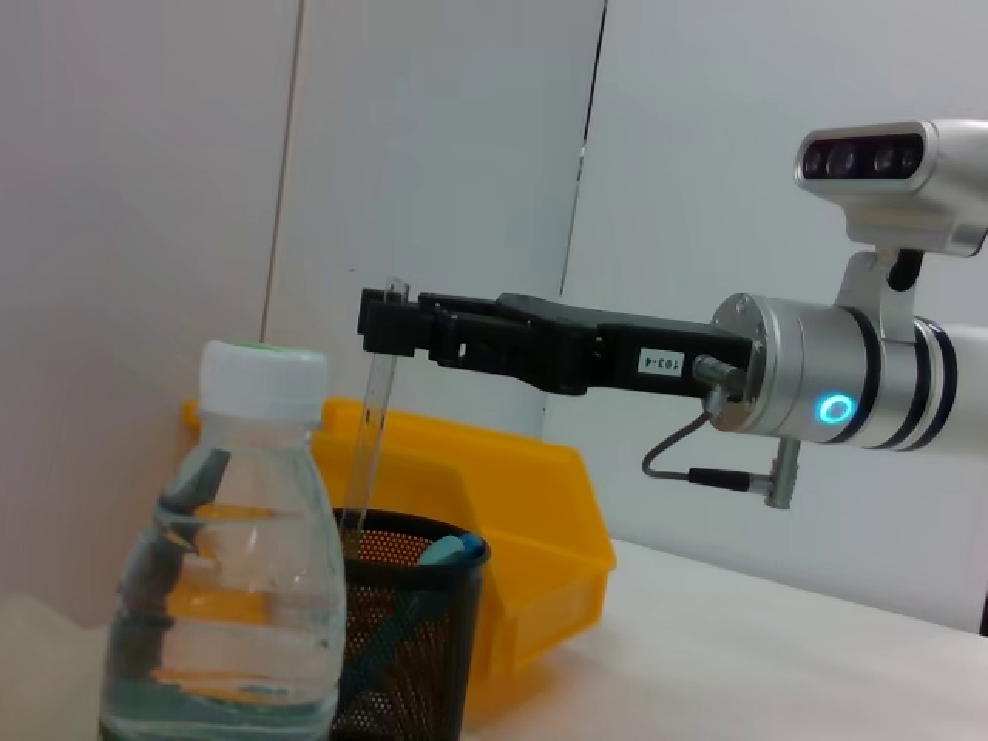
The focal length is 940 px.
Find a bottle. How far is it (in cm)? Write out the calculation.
Location: (224, 652)
Edges: (140, 538), (341, 557)
Span in pixels = sqrt((341 - 140)**2 + (557 - 538)**2) = 202 px
Physical span ~ 5.0 cm
Depth = focal length * physical span / span in pixels = 940 * 5.0 / 202 = 23.3 cm
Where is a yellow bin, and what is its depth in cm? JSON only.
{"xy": [516, 490], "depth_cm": 56.7}
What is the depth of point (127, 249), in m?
0.478
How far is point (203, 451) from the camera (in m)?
0.234
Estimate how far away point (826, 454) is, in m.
0.803
